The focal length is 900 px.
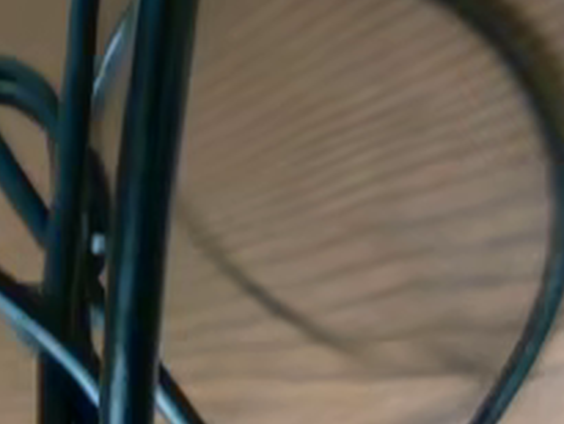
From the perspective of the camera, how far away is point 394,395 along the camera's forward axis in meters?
0.232

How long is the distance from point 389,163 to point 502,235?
0.030 m

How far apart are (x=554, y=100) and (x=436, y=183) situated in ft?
0.103

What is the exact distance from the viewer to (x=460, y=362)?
0.712 ft

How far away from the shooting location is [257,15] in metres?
0.230

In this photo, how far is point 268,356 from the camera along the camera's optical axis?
0.259 metres

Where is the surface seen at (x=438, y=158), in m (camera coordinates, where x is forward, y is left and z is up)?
(0.207, -0.033, 0.011)

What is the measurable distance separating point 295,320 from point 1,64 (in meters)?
0.136

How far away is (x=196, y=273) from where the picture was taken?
0.886ft

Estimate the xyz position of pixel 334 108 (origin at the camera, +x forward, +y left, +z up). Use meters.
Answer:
(0.222, -0.011, 0.024)

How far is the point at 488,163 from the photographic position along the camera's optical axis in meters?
0.200

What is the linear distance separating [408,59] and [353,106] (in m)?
0.018

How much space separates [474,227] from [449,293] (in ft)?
0.058

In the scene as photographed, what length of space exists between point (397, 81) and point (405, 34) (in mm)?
10

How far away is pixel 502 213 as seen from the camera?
201mm

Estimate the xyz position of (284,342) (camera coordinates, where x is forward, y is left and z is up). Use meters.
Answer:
(0.252, 0.000, -0.037)

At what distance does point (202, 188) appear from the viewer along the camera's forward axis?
25.8cm

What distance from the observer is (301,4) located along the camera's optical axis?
22.0cm
